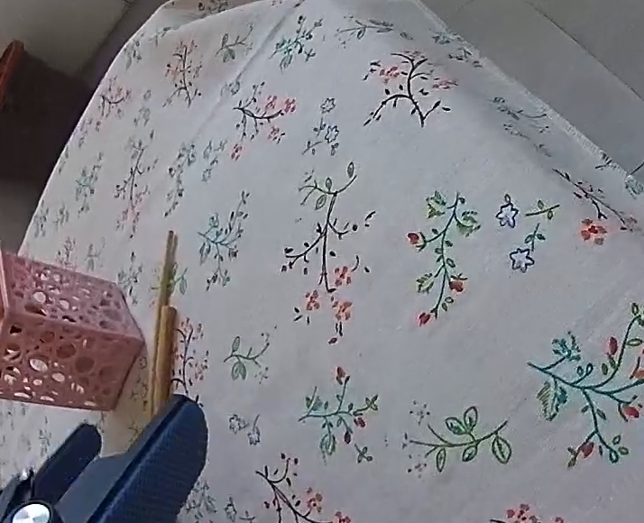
Identify the one closer to the camera: the point at (547, 41) or the point at (322, 68).
Answer:
point at (322, 68)
Which is further into the scene, the point at (172, 458) or the point at (611, 106)?
Answer:
point at (611, 106)
What's the depth to the point at (436, 216) (mm)? Just the number.
Answer:
228
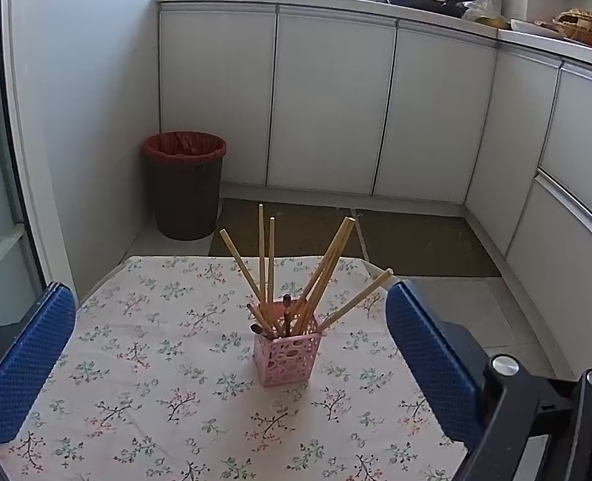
Identify the one closer to the camera: the point at (379, 311) or the point at (155, 479).
Answer:
point at (155, 479)
Which is further into the scene, the point at (463, 144) or the point at (318, 421)?
Answer:
point at (463, 144)
What's the depth to the point at (291, 94) (mm)? Just the number.
Answer:
1229
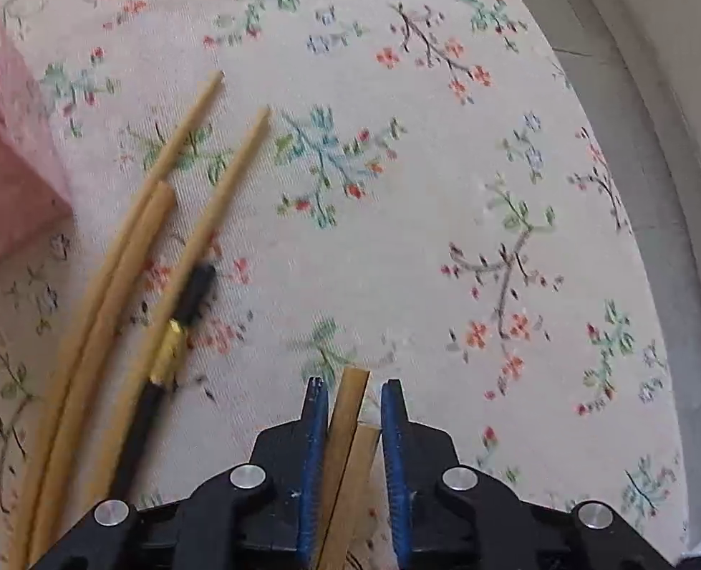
Identify the one closer to the camera: the point at (127, 102) or the point at (634, 314).
Answer:
point at (127, 102)
Which is further into the scene, the point at (669, 79) or the point at (405, 125)?
Answer:
point at (669, 79)
What's the depth to the point at (103, 264) (mm)? Just the number.
Answer:
129
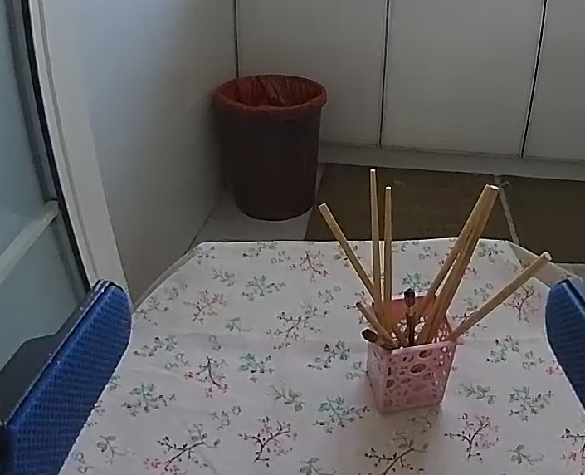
Identify the one closer to the camera: the point at (401, 461) or the point at (114, 306).
Answer:
point at (114, 306)
Which is further into the scene, the point at (476, 41) or the point at (484, 339)?
Answer:
point at (476, 41)
What's the depth to the point at (302, 203) (mm)? Just the number.
Answer:
1287
